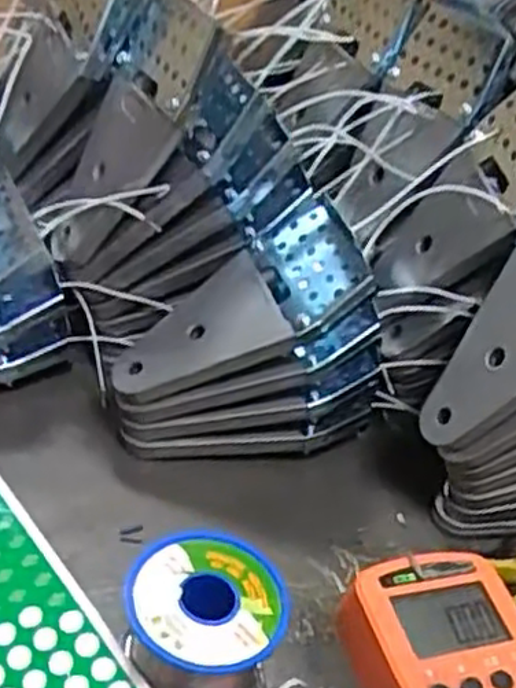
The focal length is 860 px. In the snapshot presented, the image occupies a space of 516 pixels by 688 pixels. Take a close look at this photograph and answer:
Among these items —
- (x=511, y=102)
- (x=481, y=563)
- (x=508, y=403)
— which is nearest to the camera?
(x=481, y=563)

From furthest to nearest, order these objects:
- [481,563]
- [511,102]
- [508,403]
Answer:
[511,102] > [508,403] > [481,563]

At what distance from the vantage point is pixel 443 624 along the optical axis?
0.33m

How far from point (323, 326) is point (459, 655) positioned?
0.18 metres

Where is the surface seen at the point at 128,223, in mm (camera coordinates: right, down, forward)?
(-66, -58, 453)

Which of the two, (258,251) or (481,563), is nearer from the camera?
(481,563)

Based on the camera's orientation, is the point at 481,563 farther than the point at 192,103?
No

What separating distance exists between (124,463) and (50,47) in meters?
0.23

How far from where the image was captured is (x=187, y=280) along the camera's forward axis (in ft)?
1.61

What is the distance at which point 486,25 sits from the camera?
48.5 centimetres

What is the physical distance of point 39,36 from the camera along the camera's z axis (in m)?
0.52

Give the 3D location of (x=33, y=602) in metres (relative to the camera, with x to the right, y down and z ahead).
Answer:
(-0.098, 0.112, 0.356)

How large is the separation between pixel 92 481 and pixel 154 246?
12.8 centimetres

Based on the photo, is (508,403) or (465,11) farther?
(465,11)

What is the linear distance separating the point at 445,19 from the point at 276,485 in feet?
0.87

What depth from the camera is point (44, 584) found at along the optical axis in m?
0.36

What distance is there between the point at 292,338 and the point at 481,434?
4.01 inches

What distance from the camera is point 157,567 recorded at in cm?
33.6

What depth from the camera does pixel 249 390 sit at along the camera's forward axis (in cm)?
44.9

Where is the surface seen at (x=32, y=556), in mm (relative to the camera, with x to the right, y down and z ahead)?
(-101, 95, 371)

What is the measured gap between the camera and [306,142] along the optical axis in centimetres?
48.9

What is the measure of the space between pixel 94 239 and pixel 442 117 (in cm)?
19.6

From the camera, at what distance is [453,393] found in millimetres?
423
